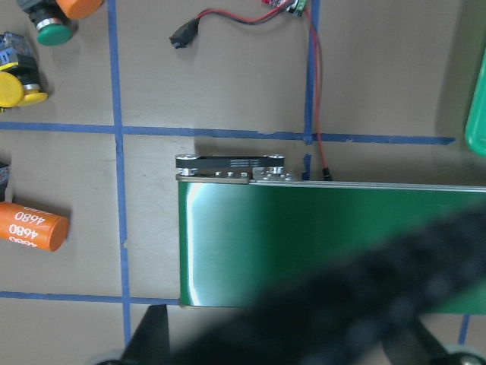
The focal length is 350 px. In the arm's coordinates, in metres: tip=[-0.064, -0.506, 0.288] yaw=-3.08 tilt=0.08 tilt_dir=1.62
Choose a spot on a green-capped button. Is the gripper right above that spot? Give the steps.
Green-capped button: pixel (55, 34)
Going straight down, the gripper lands at: (257, 196)
Offset right in the image ≈ -0.230 m
Offset up in the image ≈ 0.184 m
Image right, in the arm's axes = (cos(yaw), sin(yaw)) = (cos(-3.08), sin(-3.08)) = (-0.998, -0.062)
Image up, in the arm's axes = (-sin(yaw), cos(yaw)) = (0.062, -0.998)
Move = offset right · image right + offset up · image up = -0.230 · (-0.998, -0.062) + 0.184 · (0.062, -0.998) = (0.241, -0.169) m
New position = tip + move = (-0.064, -0.506) + (0.241, -0.169) = (0.177, -0.675) m
Distance to move = √(0.241² + (-0.169)²) = 0.294 m
Lined up (within 0.02 m)? 0.294 ≥ 0.02, so no
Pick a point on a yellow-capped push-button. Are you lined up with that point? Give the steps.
Yellow-capped push-button: pixel (11, 87)
Going straight down, the gripper lands at: (257, 196)
Offset right in the image ≈ -0.273 m
Offset up in the image ≈ 0.124 m
Image right, in the arm's axes = (cos(yaw), sin(yaw)) = (cos(-3.08), sin(-3.08)) = (-0.998, -0.062)
Image up, in the arm's axes = (-sin(yaw), cos(yaw)) = (0.062, -0.998)
Move = offset right · image right + offset up · image up = -0.273 · (-0.998, -0.062) + 0.124 · (0.062, -0.998) = (0.280, -0.107) m
New position = tip + move = (-0.064, -0.506) + (0.280, -0.107) = (0.216, -0.613) m
Distance to move = √(0.280² + (-0.107)²) = 0.300 m
Lined up (within 0.02 m)? 0.300 ≥ 0.02, so no
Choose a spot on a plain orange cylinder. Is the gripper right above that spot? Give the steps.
Plain orange cylinder: pixel (31, 227)
Going straight down, the gripper lands at: (257, 196)
Offset right in the image ≈ -0.276 m
Offset up in the image ≈ -0.042 m
Image right, in the arm's axes = (cos(yaw), sin(yaw)) = (cos(-3.08), sin(-3.08)) = (-0.998, -0.062)
Image up, in the arm's axes = (-sin(yaw), cos(yaw)) = (0.062, -0.998)
Move = offset right · image right + offset up · image up = -0.276 · (-0.998, -0.062) + (-0.042) · (0.062, -0.998) = (0.273, 0.059) m
New position = tip + move = (-0.064, -0.506) + (0.273, 0.059) = (0.209, -0.447) m
Distance to move = √(0.273² + 0.059²) = 0.279 m
Lined up (within 0.02 m)? 0.279 ≥ 0.02, so no
